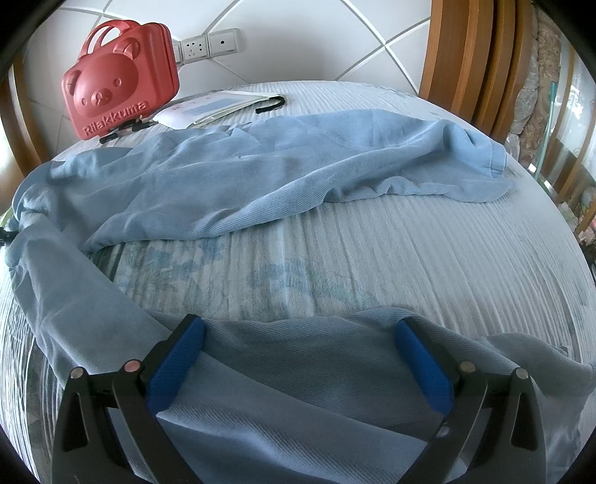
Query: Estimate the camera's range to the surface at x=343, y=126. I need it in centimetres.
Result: Somewhere near 22.5 centimetres.
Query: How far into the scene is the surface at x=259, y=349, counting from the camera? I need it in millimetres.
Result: 102 millimetres from the camera.
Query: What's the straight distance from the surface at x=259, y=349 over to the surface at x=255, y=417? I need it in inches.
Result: Approximately 1.4 inches.
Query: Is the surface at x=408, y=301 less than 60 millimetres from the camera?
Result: no
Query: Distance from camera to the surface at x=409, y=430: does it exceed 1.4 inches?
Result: yes
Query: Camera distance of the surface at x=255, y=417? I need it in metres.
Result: Roughly 0.071 metres from the viewpoint.
